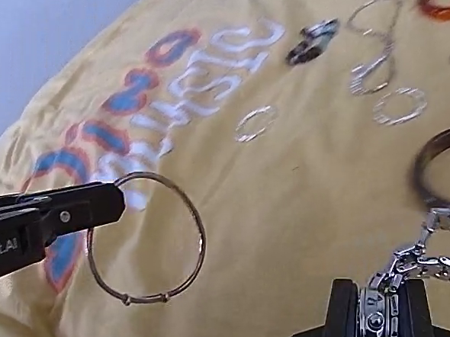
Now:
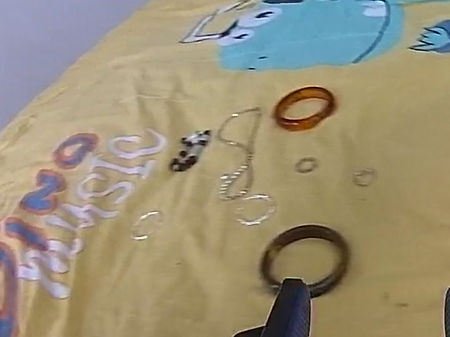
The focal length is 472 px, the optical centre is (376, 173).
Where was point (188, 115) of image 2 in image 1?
[309, 6]
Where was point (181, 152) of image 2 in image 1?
[301, 44]
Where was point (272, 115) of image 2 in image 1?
[416, 3]
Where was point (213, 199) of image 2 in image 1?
[344, 93]
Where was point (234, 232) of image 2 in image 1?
[372, 132]
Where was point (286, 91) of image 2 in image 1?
out of view
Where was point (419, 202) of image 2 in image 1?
out of view
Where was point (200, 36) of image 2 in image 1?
out of view
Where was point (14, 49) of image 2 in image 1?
out of view
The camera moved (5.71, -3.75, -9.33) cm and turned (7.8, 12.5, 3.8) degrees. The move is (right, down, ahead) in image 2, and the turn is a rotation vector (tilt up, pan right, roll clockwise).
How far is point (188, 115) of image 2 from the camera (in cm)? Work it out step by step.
In image 1: (309, 6)
Lens distortion: too large to triangulate
Depth by eye: about 62.3 cm
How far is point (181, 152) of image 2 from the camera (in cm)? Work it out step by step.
In image 1: (301, 44)
Lens distortion: too large to triangulate
Depth by eye: about 56.3 cm
